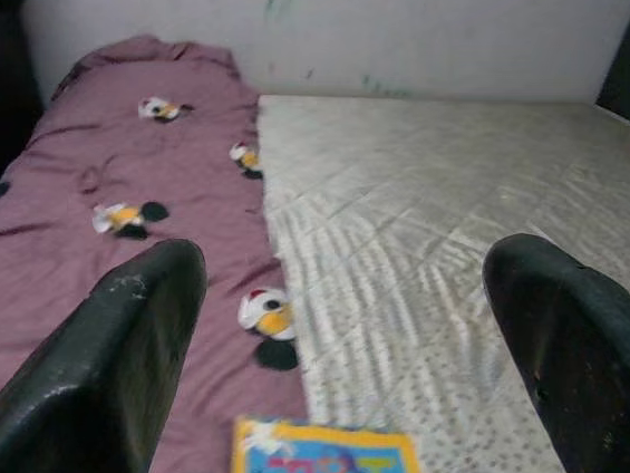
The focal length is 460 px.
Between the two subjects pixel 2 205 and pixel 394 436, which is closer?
pixel 394 436

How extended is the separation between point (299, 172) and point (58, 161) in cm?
44.9

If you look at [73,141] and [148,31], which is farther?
[148,31]

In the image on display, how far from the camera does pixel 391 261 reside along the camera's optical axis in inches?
27.87

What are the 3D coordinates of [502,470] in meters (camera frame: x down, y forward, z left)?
(0.228, 0.439, -0.183)

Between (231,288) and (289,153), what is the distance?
0.489 m

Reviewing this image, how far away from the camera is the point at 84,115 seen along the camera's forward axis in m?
0.963

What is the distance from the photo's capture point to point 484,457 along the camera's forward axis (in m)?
0.449

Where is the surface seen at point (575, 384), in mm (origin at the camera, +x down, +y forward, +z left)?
(23, 70, -41)

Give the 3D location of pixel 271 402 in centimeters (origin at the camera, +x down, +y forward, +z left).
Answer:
(16.9, 46.3, 4.4)

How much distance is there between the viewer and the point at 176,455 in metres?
0.384

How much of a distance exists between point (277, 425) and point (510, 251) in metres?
0.383

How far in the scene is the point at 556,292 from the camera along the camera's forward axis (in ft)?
0.246

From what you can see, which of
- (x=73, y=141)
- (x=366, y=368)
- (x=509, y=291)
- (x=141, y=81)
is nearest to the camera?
(x=509, y=291)

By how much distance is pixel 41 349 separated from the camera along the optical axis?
0.205 feet

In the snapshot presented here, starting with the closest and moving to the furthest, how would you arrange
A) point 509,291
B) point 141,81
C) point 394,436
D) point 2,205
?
point 509,291, point 394,436, point 2,205, point 141,81

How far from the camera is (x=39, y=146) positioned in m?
0.878

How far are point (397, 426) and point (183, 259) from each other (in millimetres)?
442

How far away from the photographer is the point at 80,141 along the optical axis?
35.41 inches

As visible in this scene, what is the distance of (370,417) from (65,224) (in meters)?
0.527

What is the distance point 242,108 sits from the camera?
3.620ft

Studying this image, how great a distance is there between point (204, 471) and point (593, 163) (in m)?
1.152

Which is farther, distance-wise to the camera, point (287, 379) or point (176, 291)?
point (287, 379)
